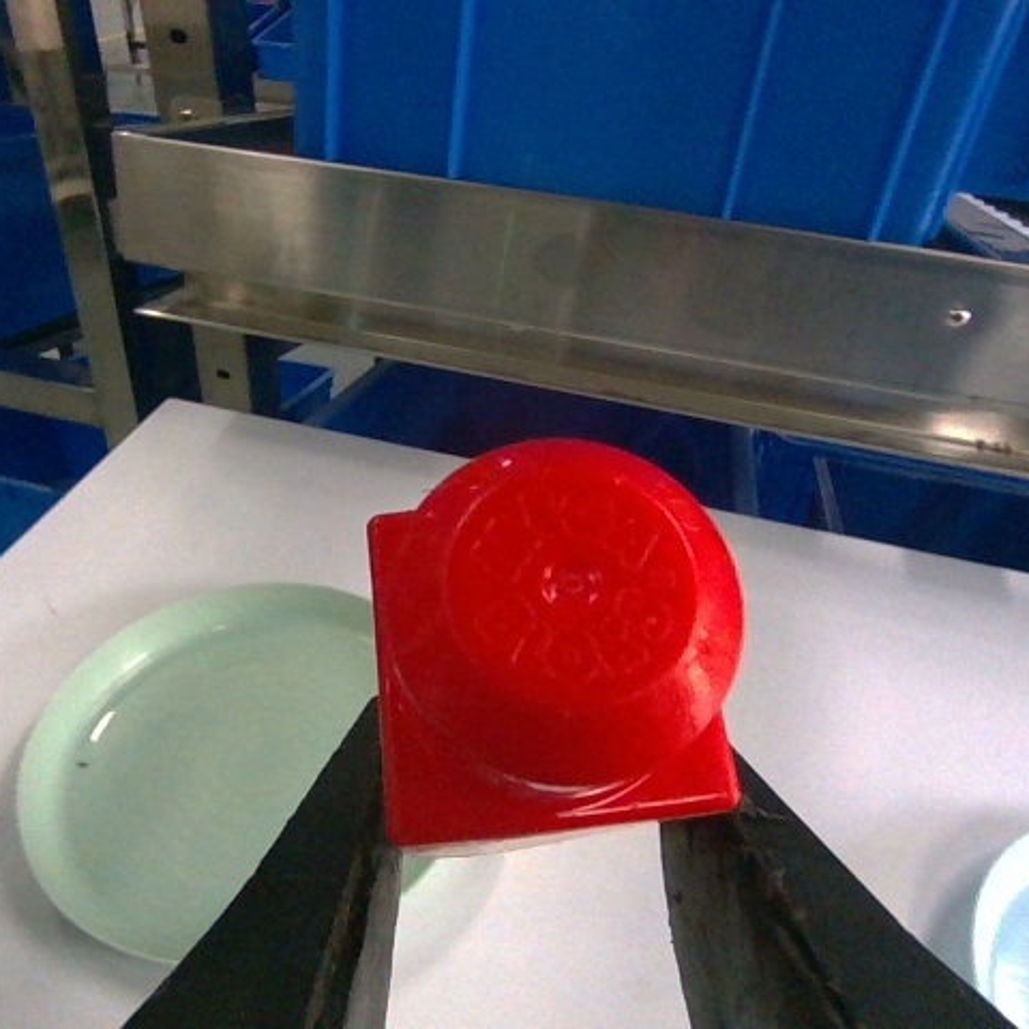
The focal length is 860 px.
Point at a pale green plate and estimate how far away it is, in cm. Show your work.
Location: (185, 740)
Endpoints: (65, 913), (288, 585)
Size in the image = √((288 − 65)² + (913 − 585)²) = 397 px
True size ≈ 17.1 cm
Distance from the camera = focal length × true size ÷ size in the image = 860 × 17.1 ÷ 397 = 37.0 cm
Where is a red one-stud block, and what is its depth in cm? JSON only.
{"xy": [560, 620], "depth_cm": 6.8}
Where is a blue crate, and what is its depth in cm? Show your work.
Location: (824, 116)
Endpoints: (299, 121), (980, 121)
Size in the image = 980 − 299 = 681 px
True size ≈ 31.9 cm
Distance from the camera = focal length × true size ÷ size in the image = 860 × 31.9 ÷ 681 = 40.3 cm
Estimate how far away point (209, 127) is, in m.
0.517
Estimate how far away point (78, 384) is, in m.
0.723
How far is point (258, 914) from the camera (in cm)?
6.5
